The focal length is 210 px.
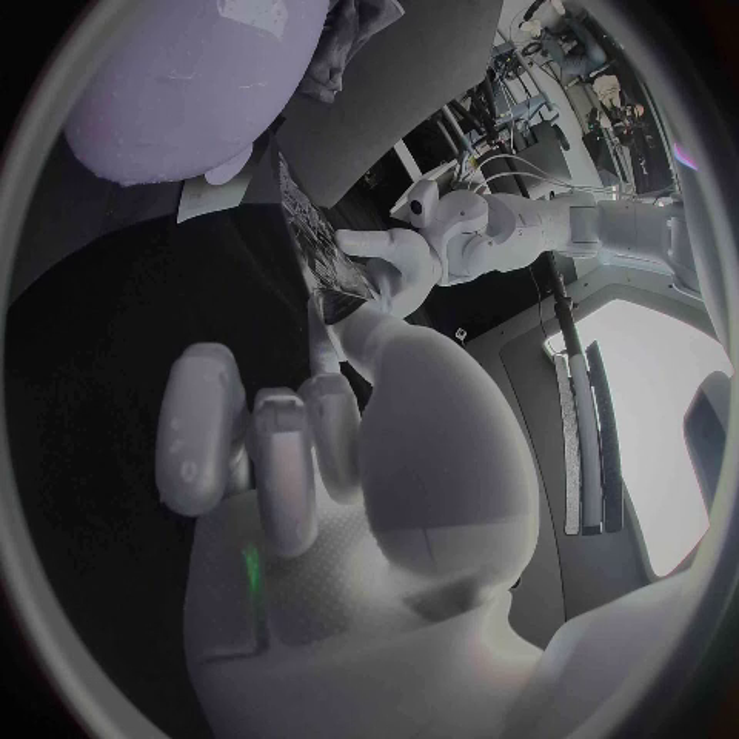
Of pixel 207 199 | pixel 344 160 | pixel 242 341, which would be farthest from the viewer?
pixel 242 341

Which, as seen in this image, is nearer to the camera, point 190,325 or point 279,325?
point 190,325

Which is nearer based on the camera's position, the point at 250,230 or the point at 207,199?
the point at 207,199

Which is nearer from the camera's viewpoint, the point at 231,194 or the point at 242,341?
the point at 231,194

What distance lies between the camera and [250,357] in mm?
596

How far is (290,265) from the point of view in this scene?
2.851 ft

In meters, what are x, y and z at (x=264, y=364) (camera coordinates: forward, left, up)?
(0.632, 0.330, 0.013)

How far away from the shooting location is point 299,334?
802 millimetres

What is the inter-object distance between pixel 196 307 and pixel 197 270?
4.48 inches

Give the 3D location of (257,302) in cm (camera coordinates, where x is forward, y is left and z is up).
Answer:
(67.3, 38.5, 19.3)

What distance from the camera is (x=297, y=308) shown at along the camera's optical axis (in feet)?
2.737

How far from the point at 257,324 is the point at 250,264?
0.215 metres

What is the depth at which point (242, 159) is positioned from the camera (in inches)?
8.64

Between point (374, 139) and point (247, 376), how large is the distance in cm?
63.7

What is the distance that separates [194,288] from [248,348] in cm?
23.3

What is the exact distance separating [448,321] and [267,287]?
105.21 inches

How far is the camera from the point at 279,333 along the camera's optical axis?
2.359 ft

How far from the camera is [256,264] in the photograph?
0.708 m

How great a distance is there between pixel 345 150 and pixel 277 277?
1.737 feet

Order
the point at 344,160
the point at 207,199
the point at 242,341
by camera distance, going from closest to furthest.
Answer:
1. the point at 207,199
2. the point at 344,160
3. the point at 242,341

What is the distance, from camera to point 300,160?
1.058 ft

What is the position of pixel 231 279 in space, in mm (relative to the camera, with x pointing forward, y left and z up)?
(601, 458, 248)

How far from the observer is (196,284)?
1.599ft
